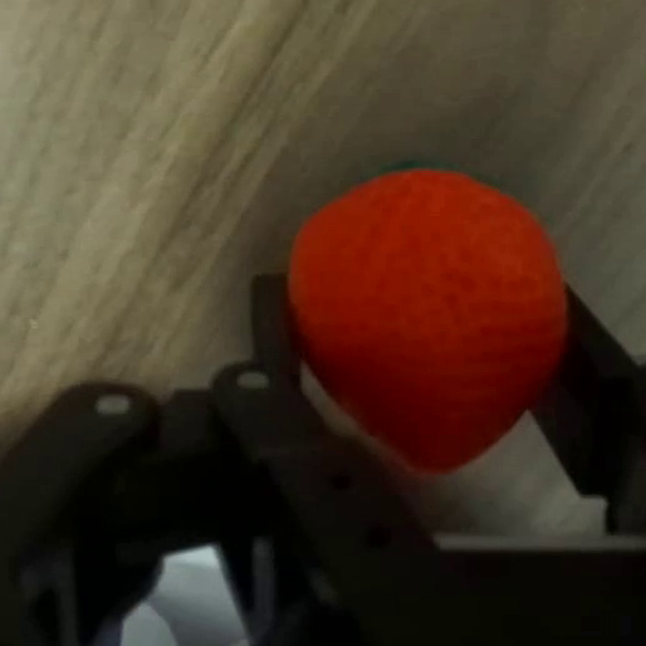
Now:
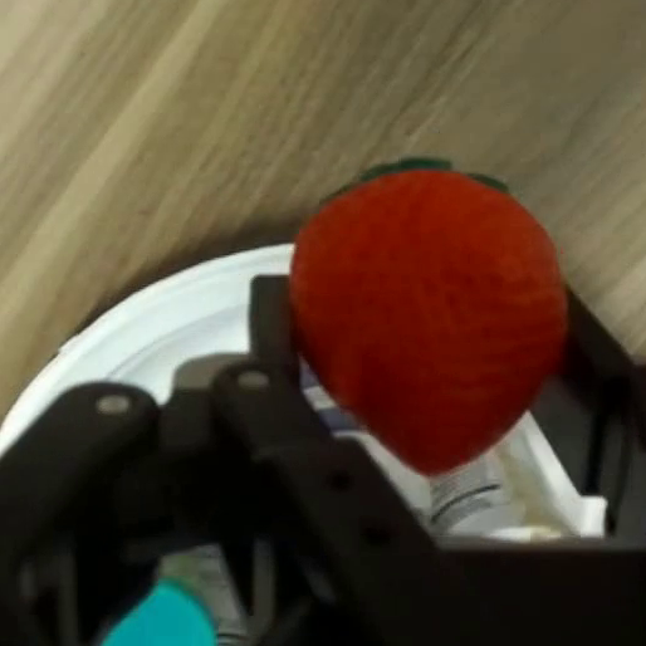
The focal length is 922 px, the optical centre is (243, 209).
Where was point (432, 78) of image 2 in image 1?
[202, 200]
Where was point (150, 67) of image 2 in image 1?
out of view
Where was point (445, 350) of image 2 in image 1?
moved
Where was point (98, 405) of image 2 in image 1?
on the gripper
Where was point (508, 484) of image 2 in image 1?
out of view
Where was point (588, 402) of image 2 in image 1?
on the gripper
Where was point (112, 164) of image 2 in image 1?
out of view
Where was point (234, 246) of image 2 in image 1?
out of view
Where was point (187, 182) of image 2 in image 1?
out of view
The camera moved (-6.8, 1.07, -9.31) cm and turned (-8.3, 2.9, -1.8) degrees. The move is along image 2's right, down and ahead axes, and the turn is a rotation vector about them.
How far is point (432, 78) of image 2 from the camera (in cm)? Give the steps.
In image 1: (202, 200)
Lens distortion: small
Corrected for the turn = (202, 200) rotated by (8.3, -2.9, 1.8) degrees = (157, 63)
Parallax in x = 157 − 432 = -275 px
Pixels from centre = 157 − 243 = -86 px
Depth = (focal length × move right − pixels from centre × move ahead) / parallax = (922 × (-6.8) − (-86) × (-9.31)) / (-275) = (-6269.6 − 800.66) / (-275) = -7070.26 / (-275) = 25.7 cm
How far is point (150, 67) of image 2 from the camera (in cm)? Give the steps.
In image 1: out of view, so can't triangulate
Depth ≈ 25.0 cm
